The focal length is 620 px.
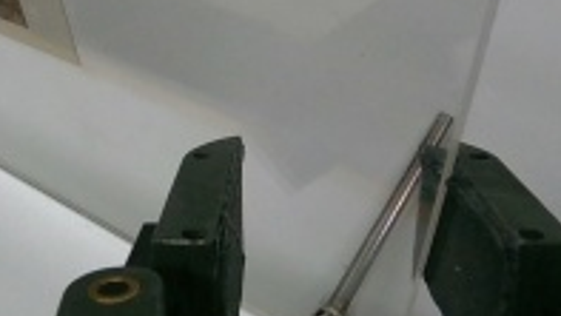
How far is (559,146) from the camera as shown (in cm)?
15.5

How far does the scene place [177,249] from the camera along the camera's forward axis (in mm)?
75

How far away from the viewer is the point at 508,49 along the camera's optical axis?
174 mm

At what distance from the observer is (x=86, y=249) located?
15.6cm

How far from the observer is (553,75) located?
167mm

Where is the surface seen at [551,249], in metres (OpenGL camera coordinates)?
(0.031, -0.011, -0.072)

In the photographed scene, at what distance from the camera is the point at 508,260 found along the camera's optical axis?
7.3cm

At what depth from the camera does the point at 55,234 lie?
0.160 meters

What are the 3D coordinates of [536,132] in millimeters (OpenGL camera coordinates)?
(66, 7, -158)

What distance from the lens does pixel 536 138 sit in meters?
0.157

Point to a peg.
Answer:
[383, 220]
